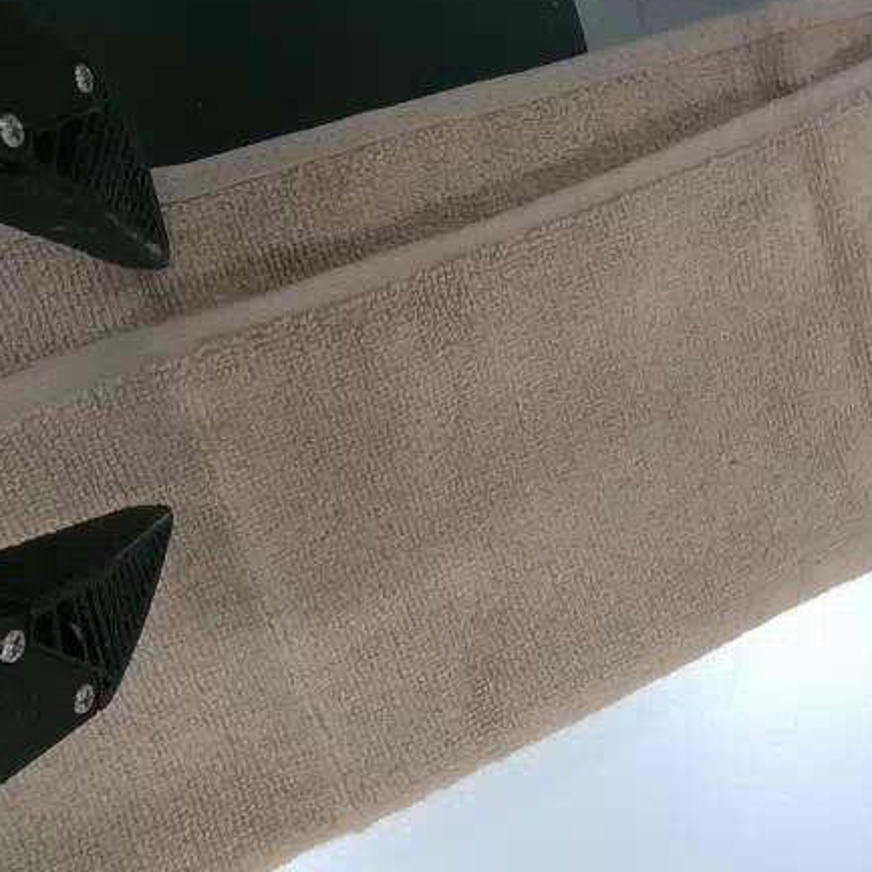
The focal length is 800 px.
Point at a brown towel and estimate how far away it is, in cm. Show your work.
Pixel: (520, 383)
Edges: (363, 120), (527, 739)
Apparent size = √((527 − 363)² + (739 − 120)²) = 640 px
Physical size ≈ 18.3 cm
Depth = focal length × physical size ÷ apparent size = 800 × 18.3 ÷ 640 = 22.9 cm
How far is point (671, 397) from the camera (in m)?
0.23
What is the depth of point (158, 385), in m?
0.19
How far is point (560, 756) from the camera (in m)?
0.25
